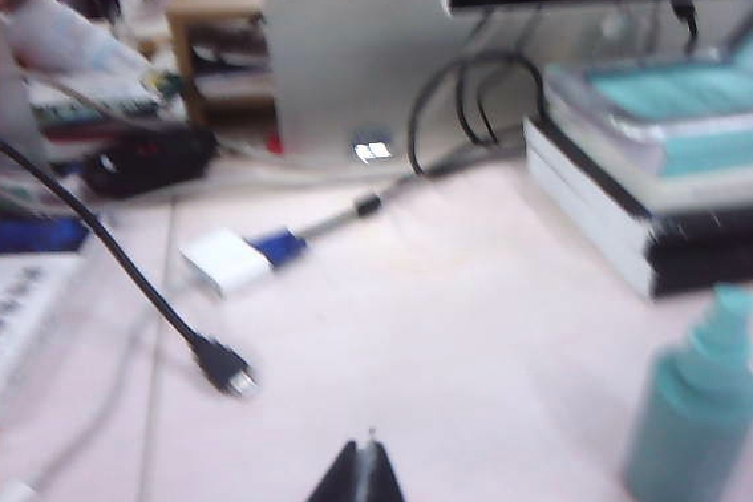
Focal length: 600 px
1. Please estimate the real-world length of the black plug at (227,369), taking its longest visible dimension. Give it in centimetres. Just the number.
4.4
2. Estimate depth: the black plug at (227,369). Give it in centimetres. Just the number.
34.5
